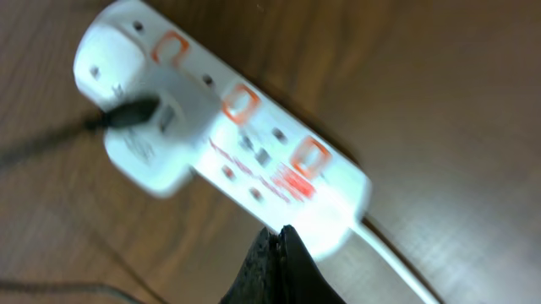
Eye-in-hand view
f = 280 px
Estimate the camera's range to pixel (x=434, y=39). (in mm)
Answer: About 162mm from the camera.
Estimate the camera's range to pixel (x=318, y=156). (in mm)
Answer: About 164mm from the camera.
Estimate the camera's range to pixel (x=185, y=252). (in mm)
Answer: About 219mm from the camera.
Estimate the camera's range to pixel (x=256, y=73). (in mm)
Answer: About 181mm from the camera.
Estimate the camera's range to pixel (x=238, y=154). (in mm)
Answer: About 168mm from the camera.
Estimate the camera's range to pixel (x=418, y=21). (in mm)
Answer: About 161mm from the camera.
